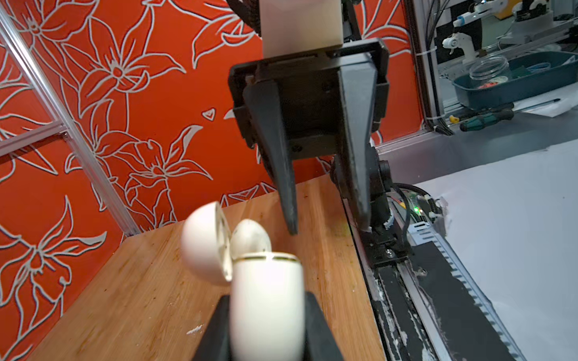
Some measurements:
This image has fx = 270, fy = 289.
the spot at 286,162 camera range: 14 cm
depth reading for the spot at 569,73: 68 cm
the spot at 479,360/the spot at 313,71 closer to camera: the spot at 313,71
dist the spot at 546,161 to the spot at 401,109: 32 cm
more distant: the spot at 546,161 or the spot at 121,59: the spot at 121,59
the spot at 401,109 depth estimate: 75 cm
the spot at 313,71 distance from the spot at 121,59: 77 cm
